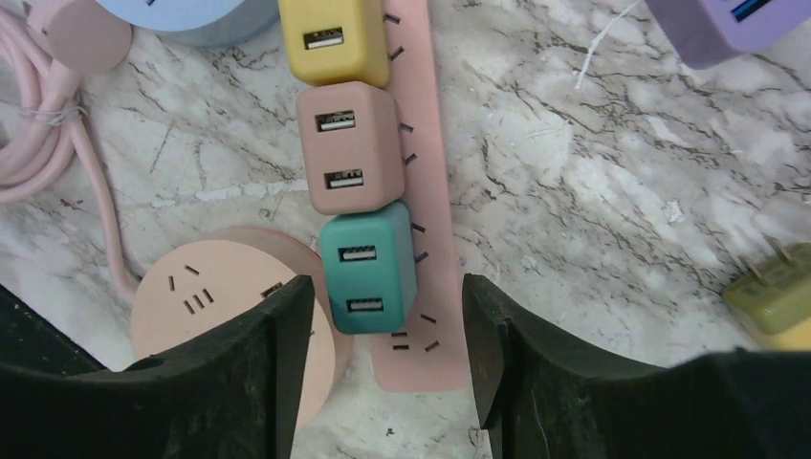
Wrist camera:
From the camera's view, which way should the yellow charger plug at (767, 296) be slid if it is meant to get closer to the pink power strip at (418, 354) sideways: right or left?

left

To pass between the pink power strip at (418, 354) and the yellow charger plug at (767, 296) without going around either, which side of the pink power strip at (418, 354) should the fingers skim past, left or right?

right

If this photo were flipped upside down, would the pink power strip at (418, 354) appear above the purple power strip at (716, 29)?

yes

